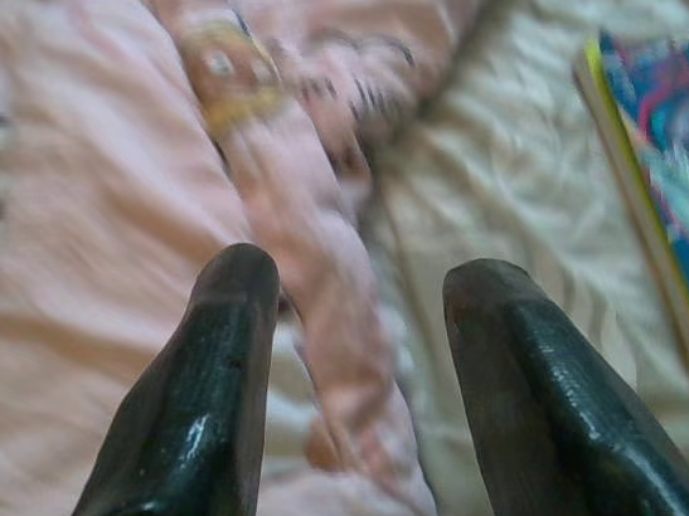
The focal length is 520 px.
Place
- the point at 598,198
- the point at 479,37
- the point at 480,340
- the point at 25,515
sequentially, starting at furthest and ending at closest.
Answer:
the point at 479,37 > the point at 598,198 > the point at 25,515 > the point at 480,340

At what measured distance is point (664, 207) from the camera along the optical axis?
28.0cm

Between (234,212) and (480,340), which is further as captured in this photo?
(234,212)

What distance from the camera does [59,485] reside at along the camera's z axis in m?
0.16

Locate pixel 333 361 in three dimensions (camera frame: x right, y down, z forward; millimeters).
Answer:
(-5, 43, 212)

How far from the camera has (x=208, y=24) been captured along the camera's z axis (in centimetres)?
26.4

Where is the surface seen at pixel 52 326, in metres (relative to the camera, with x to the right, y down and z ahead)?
(-0.105, 0.025, 0.180)

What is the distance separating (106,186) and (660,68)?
33.5 centimetres

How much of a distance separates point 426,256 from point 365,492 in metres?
0.13

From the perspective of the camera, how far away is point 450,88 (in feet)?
1.06

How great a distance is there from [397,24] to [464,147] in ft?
0.26

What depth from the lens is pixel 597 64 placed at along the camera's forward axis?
1.058 ft

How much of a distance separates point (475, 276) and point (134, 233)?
14.4 centimetres

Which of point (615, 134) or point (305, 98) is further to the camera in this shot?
point (615, 134)

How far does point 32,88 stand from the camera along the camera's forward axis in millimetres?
231

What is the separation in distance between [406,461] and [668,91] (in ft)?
0.91

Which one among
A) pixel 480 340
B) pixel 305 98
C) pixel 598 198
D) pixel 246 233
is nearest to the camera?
pixel 480 340

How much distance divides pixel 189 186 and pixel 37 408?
0.10 m

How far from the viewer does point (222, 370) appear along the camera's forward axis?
0.06m

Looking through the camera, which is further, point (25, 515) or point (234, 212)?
point (234, 212)

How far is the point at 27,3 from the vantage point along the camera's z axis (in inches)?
12.41

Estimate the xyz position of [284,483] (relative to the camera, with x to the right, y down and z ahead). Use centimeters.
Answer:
(-2.2, 8.2, 18.5)

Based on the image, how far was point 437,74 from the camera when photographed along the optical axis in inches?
11.83
